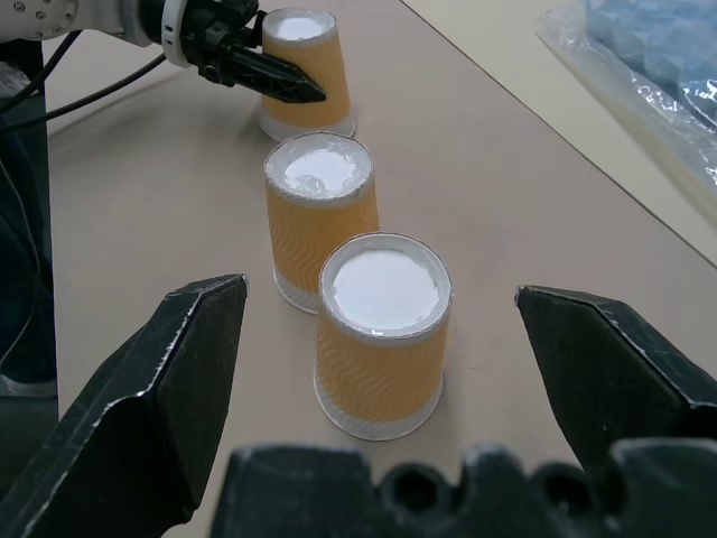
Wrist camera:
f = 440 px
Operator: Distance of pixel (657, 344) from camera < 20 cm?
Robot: yep
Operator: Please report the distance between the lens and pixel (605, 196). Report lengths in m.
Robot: 0.326 m
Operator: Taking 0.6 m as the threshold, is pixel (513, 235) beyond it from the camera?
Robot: nope
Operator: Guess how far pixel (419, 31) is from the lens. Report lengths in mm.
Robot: 492 mm
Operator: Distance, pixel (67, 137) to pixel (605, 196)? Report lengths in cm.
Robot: 42.5 cm
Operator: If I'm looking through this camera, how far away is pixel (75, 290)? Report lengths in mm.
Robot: 269 mm
